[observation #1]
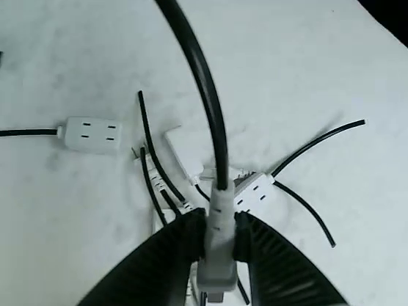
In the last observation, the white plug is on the left.
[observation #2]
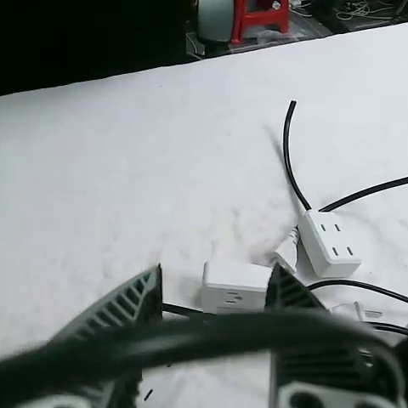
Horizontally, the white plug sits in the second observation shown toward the right.
